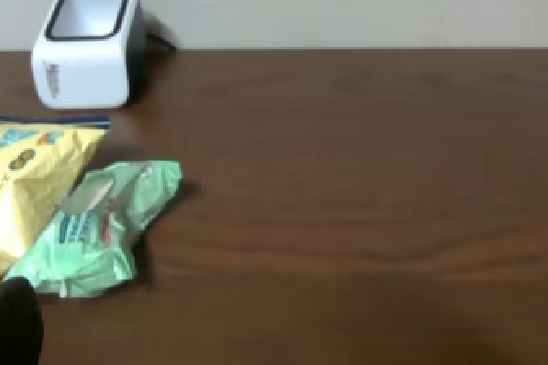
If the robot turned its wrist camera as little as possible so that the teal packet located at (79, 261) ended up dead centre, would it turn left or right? Left
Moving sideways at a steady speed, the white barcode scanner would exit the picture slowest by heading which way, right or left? Right
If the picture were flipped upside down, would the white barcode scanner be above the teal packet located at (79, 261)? No
